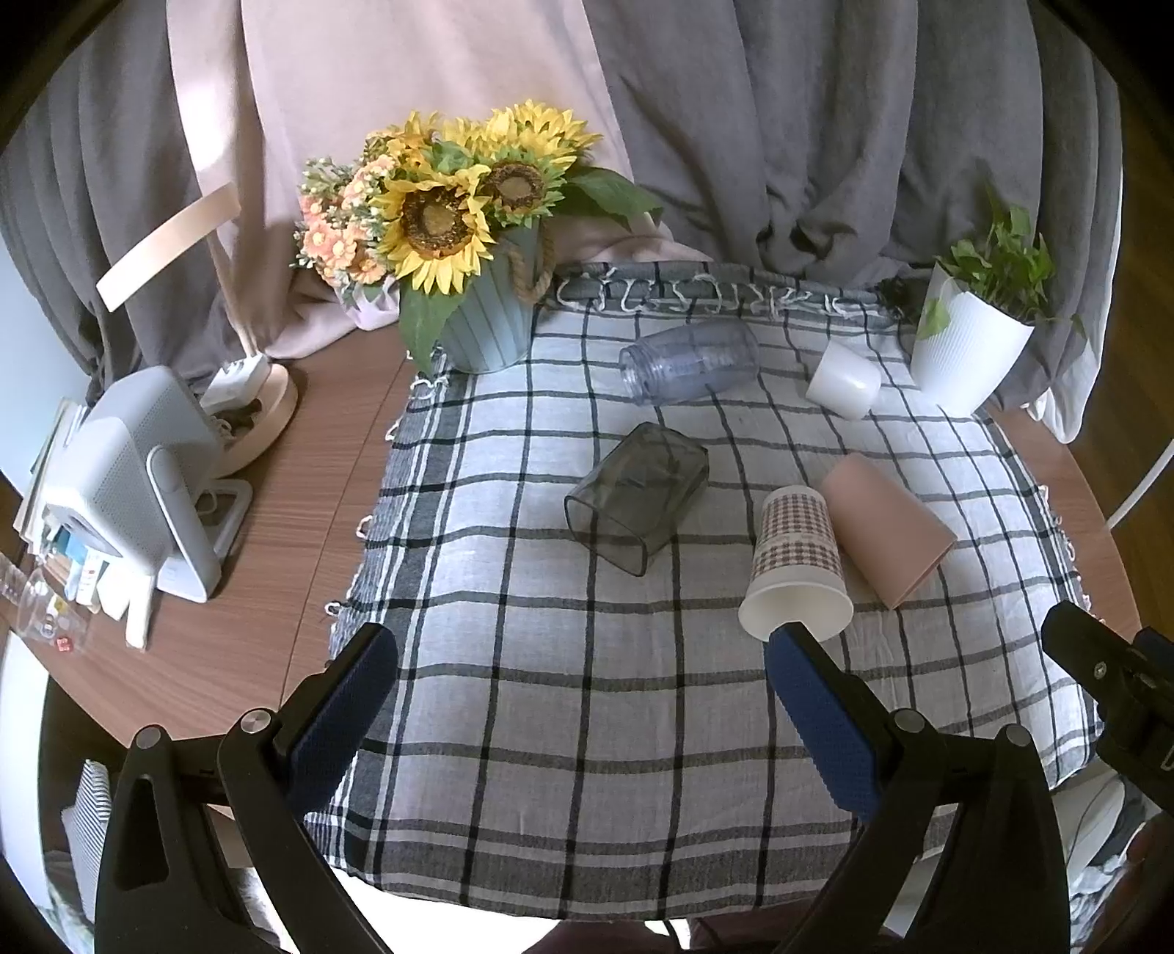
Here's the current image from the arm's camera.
**Question:** Which way, right or left, is the correct direction to pan the camera to centre the pink cup located at 888,528?
A. left
B. right
**Answer:** B. right

**Question:** Which way in the image would the white cup located at 843,380 need to slide to cover the smoky square cup located at 636,494, left or right?
A. left
B. right
**Answer:** A. left

**Question:** Sweeping across the picture rightward, which of the smoky square cup located at 636,494 or the pink cup located at 888,528 gets touched last?
A. the pink cup
B. the smoky square cup
**Answer:** A. the pink cup

**Question:** If a background remover erased everything farther away than the nearer of the white cup located at 843,380 and the checked paper cup located at 797,562, would the white cup located at 843,380 survive?
A. yes
B. no
**Answer:** B. no

**Question:** If objects in the photo were listed from top to bottom, which of the white cup located at 843,380 or the pink cup located at 888,528 would come earlier?
A. the white cup
B. the pink cup
**Answer:** A. the white cup

